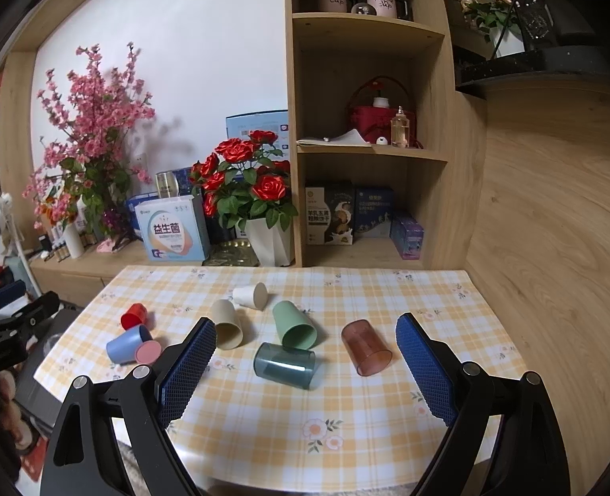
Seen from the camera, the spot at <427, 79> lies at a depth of 56.9 cm.
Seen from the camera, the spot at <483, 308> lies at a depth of 52.0 cm.
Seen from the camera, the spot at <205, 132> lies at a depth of 90.8 cm.
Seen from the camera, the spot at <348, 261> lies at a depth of 81.5 cm.
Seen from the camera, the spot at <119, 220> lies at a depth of 98.2 cm.
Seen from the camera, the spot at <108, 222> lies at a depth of 96.5 cm.
